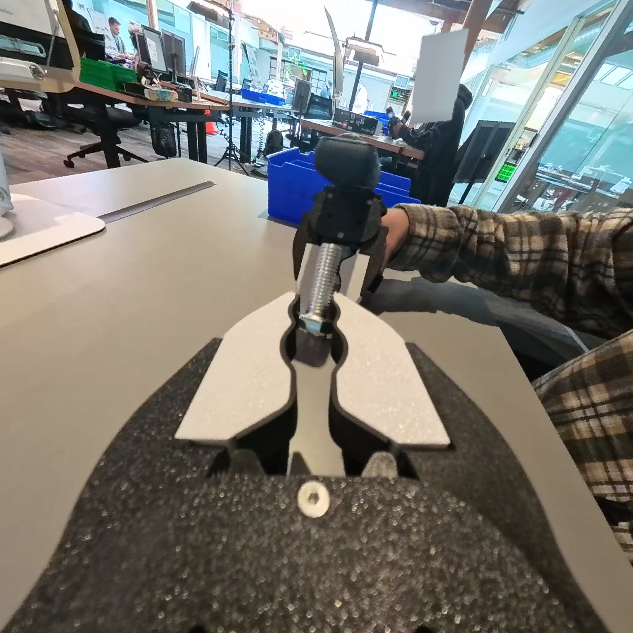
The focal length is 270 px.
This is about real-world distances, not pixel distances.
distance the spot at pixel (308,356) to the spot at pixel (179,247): 9.8in
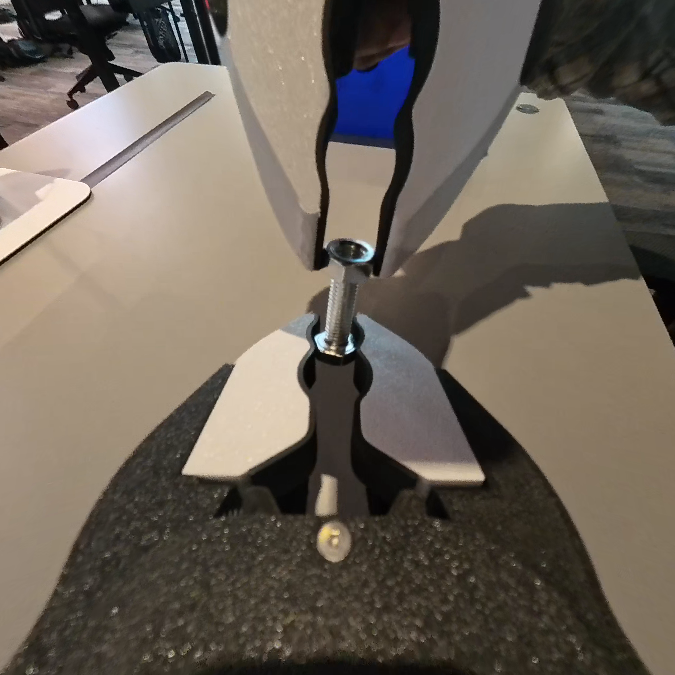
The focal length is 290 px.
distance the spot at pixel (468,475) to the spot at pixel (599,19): 9.5in
